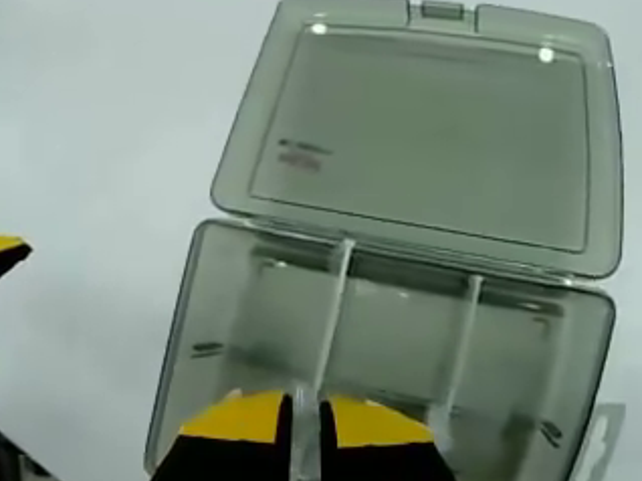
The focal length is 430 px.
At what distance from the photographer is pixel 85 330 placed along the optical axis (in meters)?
0.226

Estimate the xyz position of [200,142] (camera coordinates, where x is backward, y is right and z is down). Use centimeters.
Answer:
(-22.5, -6.6, -5.4)

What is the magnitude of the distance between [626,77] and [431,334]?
0.548 ft

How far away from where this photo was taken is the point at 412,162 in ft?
0.551

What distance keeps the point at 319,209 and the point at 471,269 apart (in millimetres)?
64

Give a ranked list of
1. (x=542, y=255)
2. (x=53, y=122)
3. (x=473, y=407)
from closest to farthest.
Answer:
(x=542, y=255) → (x=473, y=407) → (x=53, y=122)

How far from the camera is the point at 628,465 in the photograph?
142 millimetres

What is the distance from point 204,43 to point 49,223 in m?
0.159

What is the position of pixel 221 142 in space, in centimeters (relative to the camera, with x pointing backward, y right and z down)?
(-22.2, -5.4, -5.2)

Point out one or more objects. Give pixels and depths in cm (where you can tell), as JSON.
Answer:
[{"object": "thin clear divider", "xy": [326, 320]}, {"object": "tray", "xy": [188, 328], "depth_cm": 16.4}]

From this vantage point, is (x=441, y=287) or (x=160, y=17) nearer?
(x=441, y=287)

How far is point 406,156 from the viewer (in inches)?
6.66

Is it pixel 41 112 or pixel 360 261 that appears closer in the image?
pixel 360 261

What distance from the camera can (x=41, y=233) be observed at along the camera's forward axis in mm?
249

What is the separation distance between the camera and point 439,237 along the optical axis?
156 mm

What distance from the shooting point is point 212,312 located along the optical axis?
7.15 inches

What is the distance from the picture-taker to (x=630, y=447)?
144 millimetres

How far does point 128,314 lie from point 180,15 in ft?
0.643
